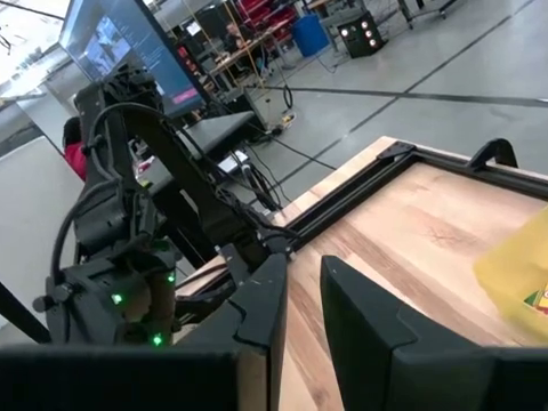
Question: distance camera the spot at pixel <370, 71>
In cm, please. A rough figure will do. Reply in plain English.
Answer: Looking through the camera, the spot at pixel <370, 71> is about 431 centimeters away.

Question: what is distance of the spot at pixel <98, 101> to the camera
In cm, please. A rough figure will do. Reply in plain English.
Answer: In camera coordinates, the spot at pixel <98, 101> has a depth of 44 centimeters.

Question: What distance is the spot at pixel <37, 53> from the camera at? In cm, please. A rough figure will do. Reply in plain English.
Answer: Relative to the camera, the spot at pixel <37, 53> sits at a depth of 441 centimeters.

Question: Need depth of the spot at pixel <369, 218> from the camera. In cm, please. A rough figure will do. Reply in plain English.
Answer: The range from the camera to the spot at pixel <369, 218> is 68 centimeters.

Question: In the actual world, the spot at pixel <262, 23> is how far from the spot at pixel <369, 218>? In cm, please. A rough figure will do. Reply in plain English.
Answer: The spot at pixel <369, 218> lies at a distance from the spot at pixel <262, 23> of about 556 centimeters.

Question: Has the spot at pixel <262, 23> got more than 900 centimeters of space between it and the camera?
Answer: no

